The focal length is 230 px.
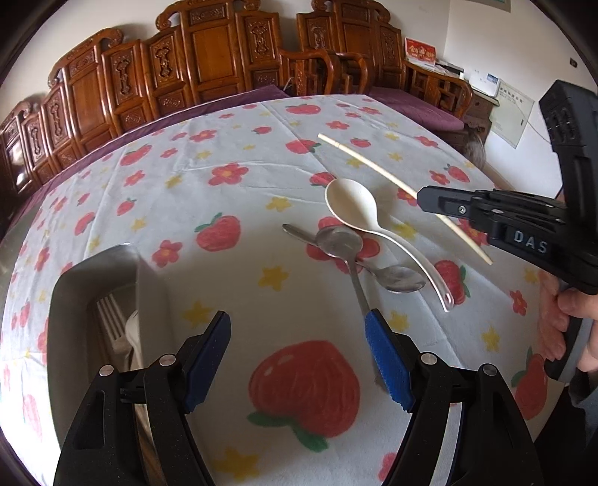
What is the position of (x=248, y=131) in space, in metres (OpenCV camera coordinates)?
(-0.091, -0.224, 0.370)

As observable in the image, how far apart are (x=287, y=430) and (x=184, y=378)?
0.337ft

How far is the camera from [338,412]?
13.2cm

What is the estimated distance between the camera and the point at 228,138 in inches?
14.05

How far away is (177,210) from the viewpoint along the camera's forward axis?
250 mm

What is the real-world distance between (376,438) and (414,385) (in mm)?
102

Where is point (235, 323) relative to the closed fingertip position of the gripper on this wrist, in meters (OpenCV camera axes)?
(-0.050, 0.020, 0.041)

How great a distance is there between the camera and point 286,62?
0.81m

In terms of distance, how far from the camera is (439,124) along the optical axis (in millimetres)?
739

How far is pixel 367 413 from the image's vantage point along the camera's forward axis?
0.13 metres

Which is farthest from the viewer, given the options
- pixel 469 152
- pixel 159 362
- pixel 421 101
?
pixel 469 152

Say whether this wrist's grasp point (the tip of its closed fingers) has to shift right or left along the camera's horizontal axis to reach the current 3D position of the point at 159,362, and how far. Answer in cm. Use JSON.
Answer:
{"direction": "left", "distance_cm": 5.1}

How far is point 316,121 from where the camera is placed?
39.7 cm

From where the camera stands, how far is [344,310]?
17.9cm

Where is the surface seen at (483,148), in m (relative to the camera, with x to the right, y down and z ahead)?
(1.343, -0.771, 1.135)

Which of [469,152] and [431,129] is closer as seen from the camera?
[431,129]

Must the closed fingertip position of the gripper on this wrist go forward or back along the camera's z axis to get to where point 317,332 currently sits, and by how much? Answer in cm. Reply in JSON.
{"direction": "forward", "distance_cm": 3.8}

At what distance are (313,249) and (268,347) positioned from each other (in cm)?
9.8

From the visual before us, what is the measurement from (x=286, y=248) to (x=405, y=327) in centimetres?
12.8

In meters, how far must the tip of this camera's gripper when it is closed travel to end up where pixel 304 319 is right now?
0.05

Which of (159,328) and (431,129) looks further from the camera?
(431,129)

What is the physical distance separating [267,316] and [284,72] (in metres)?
1.17

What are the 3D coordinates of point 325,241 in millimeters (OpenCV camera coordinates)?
(25, -12, 213)

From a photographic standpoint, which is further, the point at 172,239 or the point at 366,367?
the point at 172,239

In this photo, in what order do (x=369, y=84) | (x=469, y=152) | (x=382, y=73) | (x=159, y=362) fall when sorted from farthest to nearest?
(x=469, y=152) → (x=382, y=73) → (x=369, y=84) → (x=159, y=362)

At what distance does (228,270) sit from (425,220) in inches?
8.75

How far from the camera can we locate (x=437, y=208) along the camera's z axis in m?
0.14
